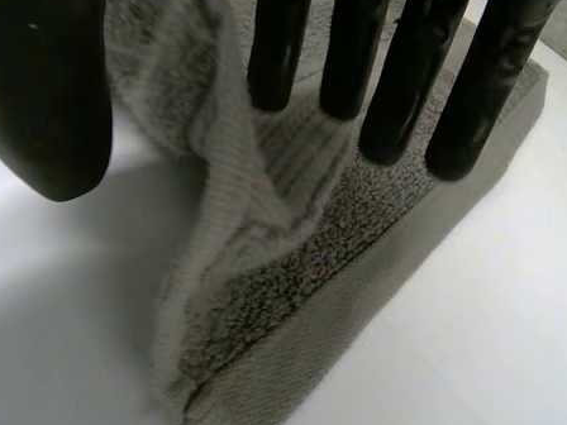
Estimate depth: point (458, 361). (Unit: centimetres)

16.2 centimetres

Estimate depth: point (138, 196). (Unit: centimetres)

14.3 centimetres

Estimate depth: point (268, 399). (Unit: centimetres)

12.4 centimetres

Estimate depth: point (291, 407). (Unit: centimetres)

12.5 centimetres

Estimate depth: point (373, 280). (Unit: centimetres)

16.2 centimetres

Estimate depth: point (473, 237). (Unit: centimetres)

21.3 centimetres

